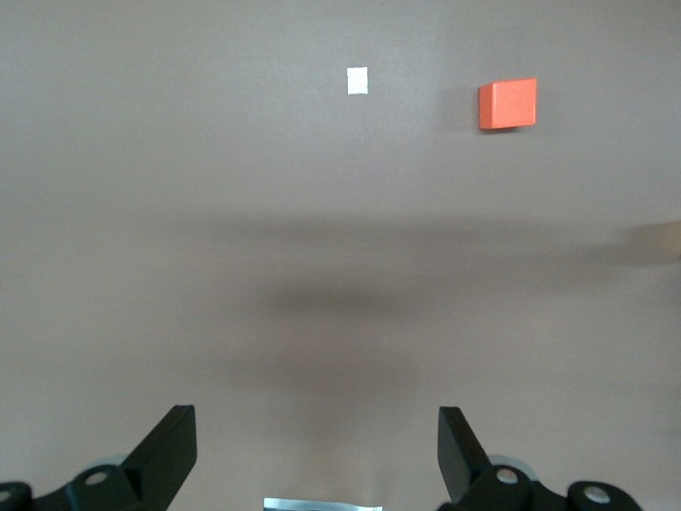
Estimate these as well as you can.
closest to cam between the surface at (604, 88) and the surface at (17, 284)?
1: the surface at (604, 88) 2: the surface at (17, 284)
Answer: 1: the surface at (604, 88)
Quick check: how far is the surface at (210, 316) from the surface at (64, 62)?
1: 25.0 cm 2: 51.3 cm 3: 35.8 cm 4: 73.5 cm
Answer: 3: 35.8 cm
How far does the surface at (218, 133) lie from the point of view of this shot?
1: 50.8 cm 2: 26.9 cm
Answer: 1: 50.8 cm
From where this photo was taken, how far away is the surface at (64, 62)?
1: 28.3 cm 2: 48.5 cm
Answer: 2: 48.5 cm
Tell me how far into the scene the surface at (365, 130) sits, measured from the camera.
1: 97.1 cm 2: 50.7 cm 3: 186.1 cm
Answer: 2: 50.7 cm
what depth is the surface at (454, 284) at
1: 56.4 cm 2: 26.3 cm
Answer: 1: 56.4 cm
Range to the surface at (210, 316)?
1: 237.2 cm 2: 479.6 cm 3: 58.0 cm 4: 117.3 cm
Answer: 3: 58.0 cm
